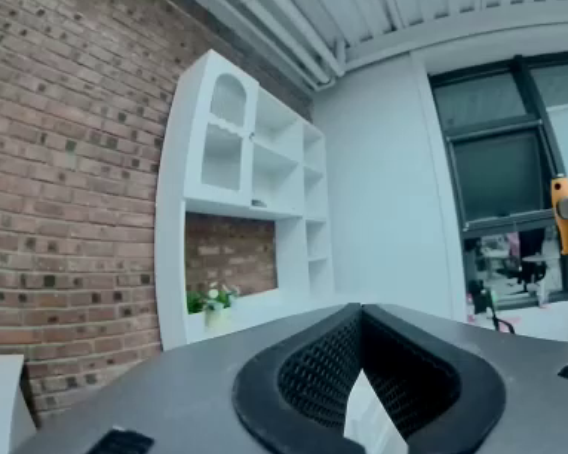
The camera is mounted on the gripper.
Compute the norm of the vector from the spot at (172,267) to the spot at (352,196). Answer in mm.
around 1359 millimetres

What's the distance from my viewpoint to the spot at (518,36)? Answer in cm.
around 74.9 centimetres

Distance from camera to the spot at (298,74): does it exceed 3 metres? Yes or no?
no

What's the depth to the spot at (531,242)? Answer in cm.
around 107.0 centimetres

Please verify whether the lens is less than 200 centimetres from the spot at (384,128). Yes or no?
yes

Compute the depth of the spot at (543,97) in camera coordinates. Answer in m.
around 0.854 metres

